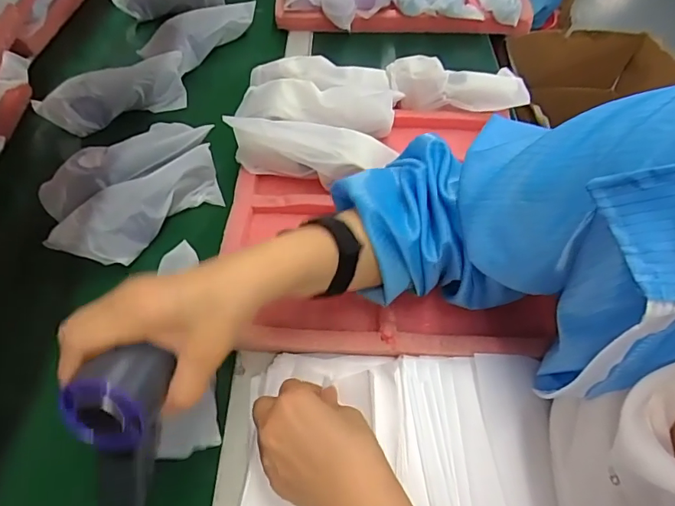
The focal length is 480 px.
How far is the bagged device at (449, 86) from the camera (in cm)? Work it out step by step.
Endpoints: (389, 81), (526, 87)
Physical size: about 17.8 cm
Apparent size = sqrt((526 - 389)^2 + (87 - 81)^2) = 137 px
Depth = focal length * physical size / apparent size = 480 * 17.8 / 137 = 62.4 cm
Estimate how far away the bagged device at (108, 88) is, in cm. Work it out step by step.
Endpoints: (36, 113), (180, 71)
Physical size: about 20.7 cm
Apparent size = sqrt((180 - 36)^2 + (113 - 71)^2) = 150 px
Depth = focal length * physical size / apparent size = 480 * 20.7 / 150 = 66.2 cm
